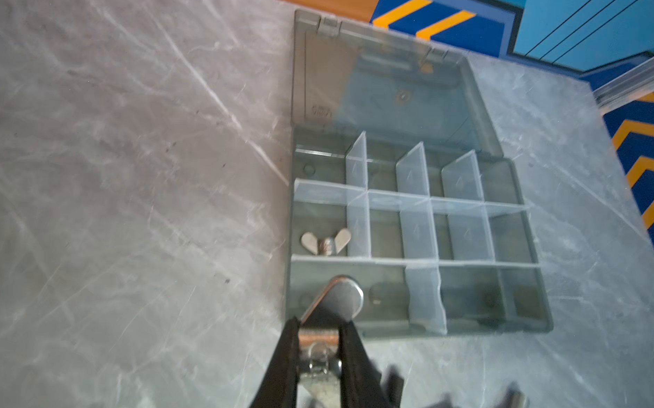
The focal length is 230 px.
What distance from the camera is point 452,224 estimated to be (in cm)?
31.5

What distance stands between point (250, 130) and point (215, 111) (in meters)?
0.044

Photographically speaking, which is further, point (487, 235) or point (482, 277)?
point (482, 277)

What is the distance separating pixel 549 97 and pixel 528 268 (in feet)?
1.240

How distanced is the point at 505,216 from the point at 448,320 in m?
0.153

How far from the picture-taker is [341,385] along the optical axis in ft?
0.215

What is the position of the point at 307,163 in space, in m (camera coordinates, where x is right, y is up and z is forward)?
(-0.025, 0.047, 0.286)

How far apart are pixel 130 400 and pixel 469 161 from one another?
1.337ft

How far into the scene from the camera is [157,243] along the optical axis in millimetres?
224

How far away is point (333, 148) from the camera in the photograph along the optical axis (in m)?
0.287

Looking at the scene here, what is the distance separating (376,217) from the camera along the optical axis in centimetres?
29.3

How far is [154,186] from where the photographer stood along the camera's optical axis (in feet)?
0.772

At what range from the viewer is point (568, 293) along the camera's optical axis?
0.353 m

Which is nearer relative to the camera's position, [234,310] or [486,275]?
[234,310]

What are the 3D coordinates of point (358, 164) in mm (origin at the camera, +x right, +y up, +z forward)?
(34, 41, 259)

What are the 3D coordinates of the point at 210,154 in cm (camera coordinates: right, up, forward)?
(-13.2, 5.2, 25.9)

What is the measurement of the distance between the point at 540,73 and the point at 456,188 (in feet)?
1.277

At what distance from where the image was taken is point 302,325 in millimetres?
87

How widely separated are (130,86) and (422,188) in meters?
0.343

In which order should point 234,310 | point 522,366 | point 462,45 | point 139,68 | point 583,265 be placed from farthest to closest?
point 462,45, point 583,265, point 522,366, point 139,68, point 234,310

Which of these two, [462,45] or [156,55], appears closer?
[156,55]

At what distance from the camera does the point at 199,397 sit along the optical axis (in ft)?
0.669

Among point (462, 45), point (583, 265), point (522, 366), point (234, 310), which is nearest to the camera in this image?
point (234, 310)
